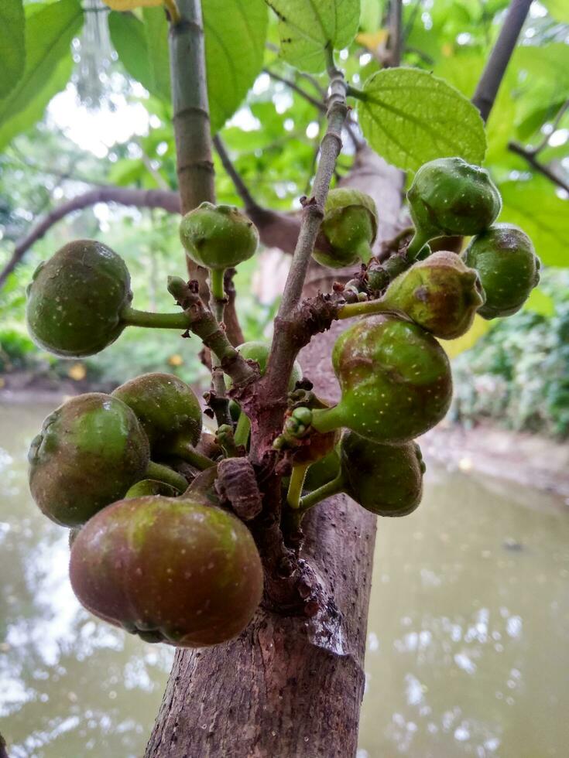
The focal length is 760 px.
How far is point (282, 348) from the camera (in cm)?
19.2
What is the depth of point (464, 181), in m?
0.223
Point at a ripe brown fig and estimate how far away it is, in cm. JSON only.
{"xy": [169, 570], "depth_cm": 16.8}
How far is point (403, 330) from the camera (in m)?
0.185
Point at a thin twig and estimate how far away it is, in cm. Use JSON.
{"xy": [301, 257], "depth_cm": 20.1}
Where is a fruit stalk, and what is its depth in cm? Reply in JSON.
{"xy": [154, 319], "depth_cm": 20.4}
